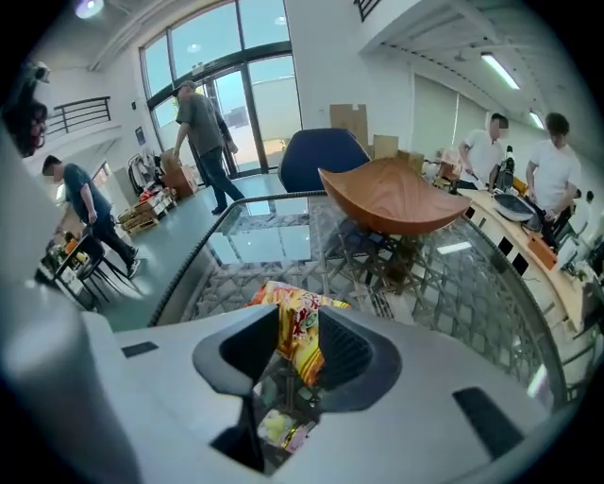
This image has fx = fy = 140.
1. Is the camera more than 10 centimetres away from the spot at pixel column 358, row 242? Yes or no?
Yes
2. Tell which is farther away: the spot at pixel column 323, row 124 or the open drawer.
Open drawer not found
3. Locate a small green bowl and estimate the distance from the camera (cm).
No small green bowl in view
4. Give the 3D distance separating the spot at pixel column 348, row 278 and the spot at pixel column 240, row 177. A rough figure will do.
375 centimetres
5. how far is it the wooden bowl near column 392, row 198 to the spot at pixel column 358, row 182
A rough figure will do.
9 centimetres
